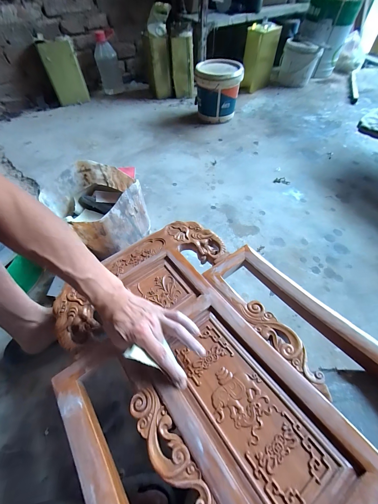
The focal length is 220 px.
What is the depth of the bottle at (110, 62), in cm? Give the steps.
Edge pixels: (98, 29), (116, 94)
Physical size ~ 39.1 cm
Size in pixels = sqrt((116 - 98)**2 + (94 - 29)**2) = 67 px
Depth = focal length * physical size / size in pixels = 220 * 39.1 / 67 = 128.4 cm
